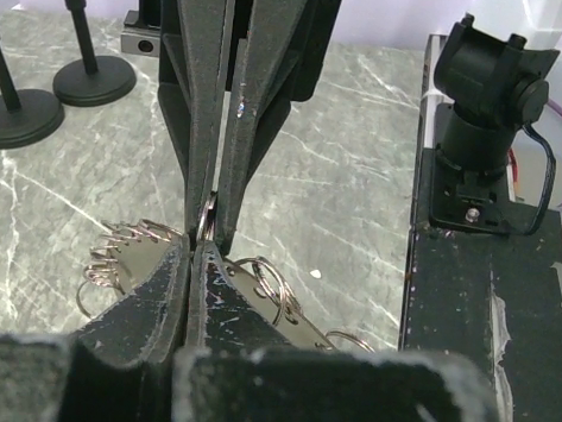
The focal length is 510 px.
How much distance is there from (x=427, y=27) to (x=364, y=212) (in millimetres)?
386

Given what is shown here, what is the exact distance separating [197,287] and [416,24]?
74.1 centimetres

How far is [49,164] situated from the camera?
0.541 m

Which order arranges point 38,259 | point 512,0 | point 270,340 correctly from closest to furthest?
point 270,340, point 512,0, point 38,259

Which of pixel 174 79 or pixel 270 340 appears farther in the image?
pixel 174 79

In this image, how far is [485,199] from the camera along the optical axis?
1.651ft

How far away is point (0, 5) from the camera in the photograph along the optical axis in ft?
2.707

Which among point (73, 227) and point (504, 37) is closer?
point (504, 37)

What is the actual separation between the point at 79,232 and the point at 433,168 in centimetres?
35.7

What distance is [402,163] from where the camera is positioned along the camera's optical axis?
0.561 meters

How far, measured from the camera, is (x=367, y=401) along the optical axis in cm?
3.3

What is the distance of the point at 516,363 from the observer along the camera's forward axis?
0.397 meters

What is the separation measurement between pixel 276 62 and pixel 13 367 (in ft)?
0.407

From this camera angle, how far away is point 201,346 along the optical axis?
0.076 metres

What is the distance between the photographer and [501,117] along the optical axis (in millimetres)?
464

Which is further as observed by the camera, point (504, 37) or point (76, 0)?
point (76, 0)

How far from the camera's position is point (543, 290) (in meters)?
0.444

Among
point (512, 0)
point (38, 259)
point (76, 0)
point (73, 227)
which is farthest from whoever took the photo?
point (76, 0)

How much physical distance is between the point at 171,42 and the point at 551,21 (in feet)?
1.162

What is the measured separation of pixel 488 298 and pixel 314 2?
339 mm

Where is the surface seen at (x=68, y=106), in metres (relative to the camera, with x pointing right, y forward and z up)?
(-0.271, 0.621, 0.133)

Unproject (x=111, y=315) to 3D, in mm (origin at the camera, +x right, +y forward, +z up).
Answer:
(-30, 88, -18)

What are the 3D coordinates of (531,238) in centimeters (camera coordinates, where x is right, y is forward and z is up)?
(22.0, 48.5, -2.4)
